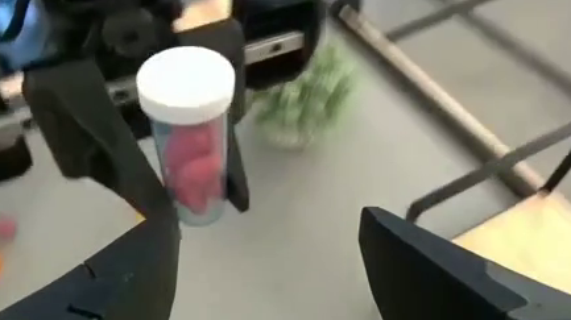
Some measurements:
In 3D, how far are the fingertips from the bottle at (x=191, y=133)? About 34 mm
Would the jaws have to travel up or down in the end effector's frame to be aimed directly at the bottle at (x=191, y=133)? Up
